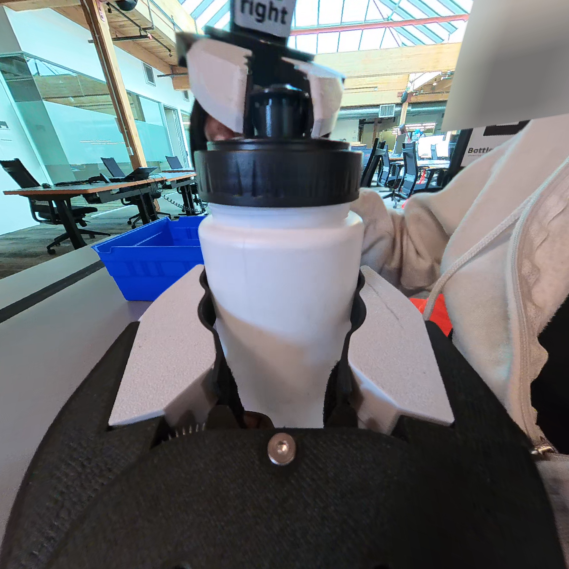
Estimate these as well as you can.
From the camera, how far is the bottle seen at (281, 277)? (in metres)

I'd say 0.081 m.

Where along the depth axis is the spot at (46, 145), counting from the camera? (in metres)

4.146 m or so.

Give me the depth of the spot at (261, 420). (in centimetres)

That's 11.9 cm.

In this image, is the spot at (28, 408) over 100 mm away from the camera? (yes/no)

yes

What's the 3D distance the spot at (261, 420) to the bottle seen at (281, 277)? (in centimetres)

I'd say 8.0 cm.

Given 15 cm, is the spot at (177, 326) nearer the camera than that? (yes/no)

yes

